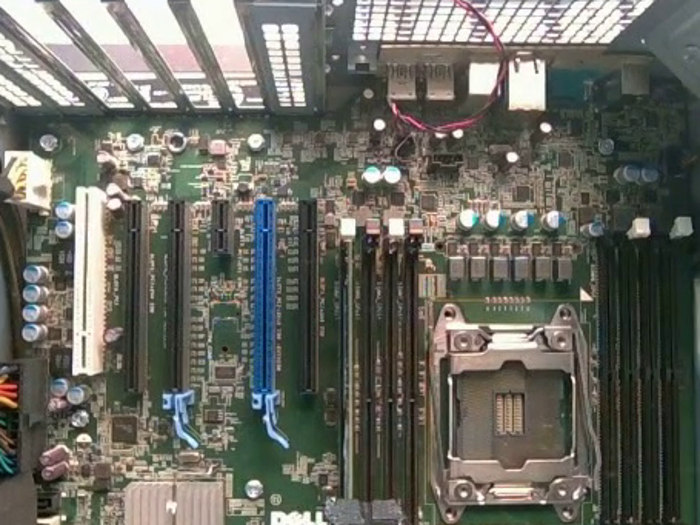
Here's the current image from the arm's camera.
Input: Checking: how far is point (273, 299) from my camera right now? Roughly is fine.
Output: 28 cm
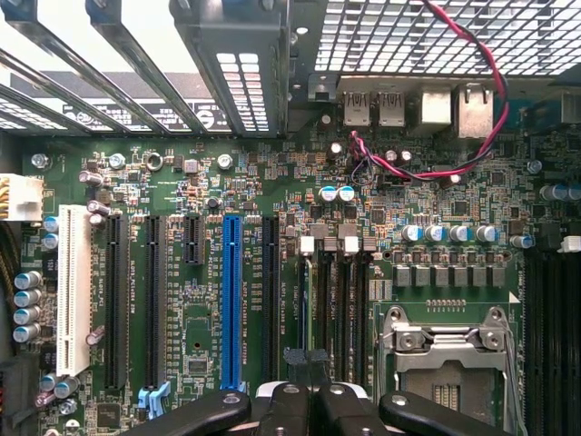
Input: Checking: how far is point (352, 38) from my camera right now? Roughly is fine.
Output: 13 cm
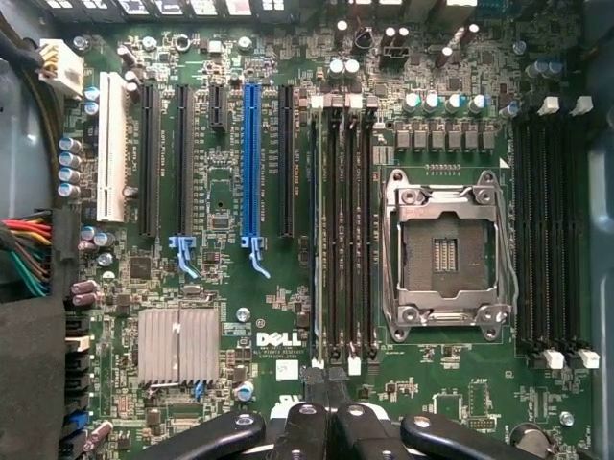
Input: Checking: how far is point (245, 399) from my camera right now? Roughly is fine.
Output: 22 cm
